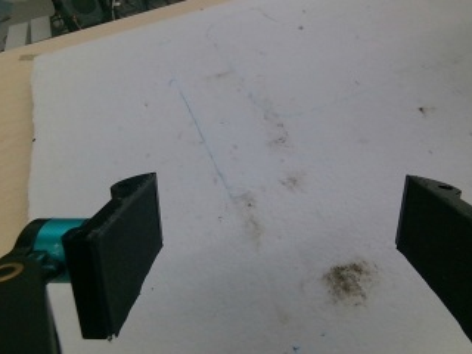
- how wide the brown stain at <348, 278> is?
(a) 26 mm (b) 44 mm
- (a) 26 mm
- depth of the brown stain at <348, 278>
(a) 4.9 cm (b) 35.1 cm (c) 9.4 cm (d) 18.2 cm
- (d) 18.2 cm
